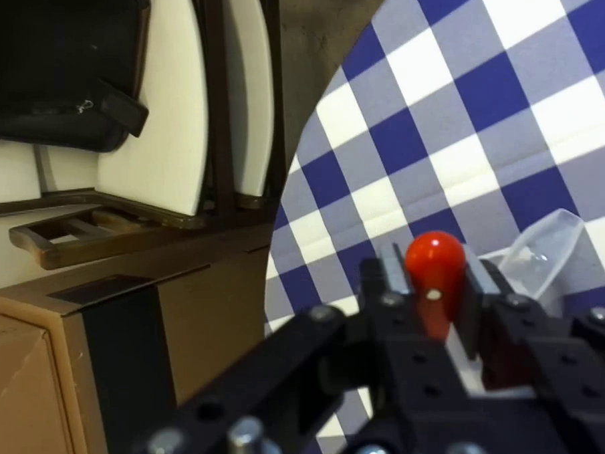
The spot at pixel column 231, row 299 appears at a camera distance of one hundred seventeen centimetres.
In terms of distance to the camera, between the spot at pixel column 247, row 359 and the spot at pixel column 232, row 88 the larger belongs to the spot at pixel column 232, row 88.
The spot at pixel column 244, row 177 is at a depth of one hundred four centimetres.
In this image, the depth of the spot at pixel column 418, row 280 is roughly fifteen centimetres.
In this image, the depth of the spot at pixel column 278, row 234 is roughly fifty-one centimetres.
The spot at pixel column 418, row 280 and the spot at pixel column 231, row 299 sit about one hundred five centimetres from each other.
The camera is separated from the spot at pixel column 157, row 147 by ninety-six centimetres.
